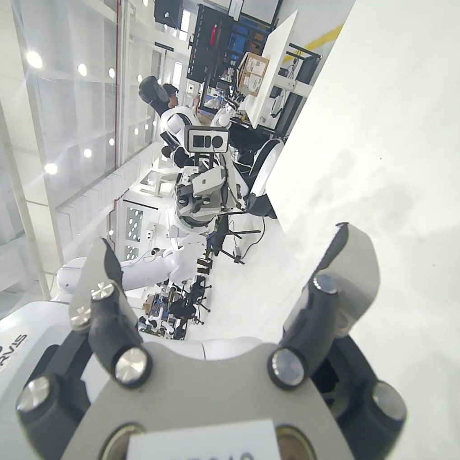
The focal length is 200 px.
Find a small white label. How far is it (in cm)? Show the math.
Pixel: (244, 448)
Opposite edges: (128, 447), (278, 447)
Apparent span = 278 - 128 = 150 px
Physical span ≈ 3.3 cm
Distance from the camera = focal length * physical span / apparent span = 200 * 3.3 / 150 = 4.4 cm
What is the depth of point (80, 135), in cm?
398.2
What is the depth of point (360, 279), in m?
0.08
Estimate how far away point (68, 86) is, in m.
3.49
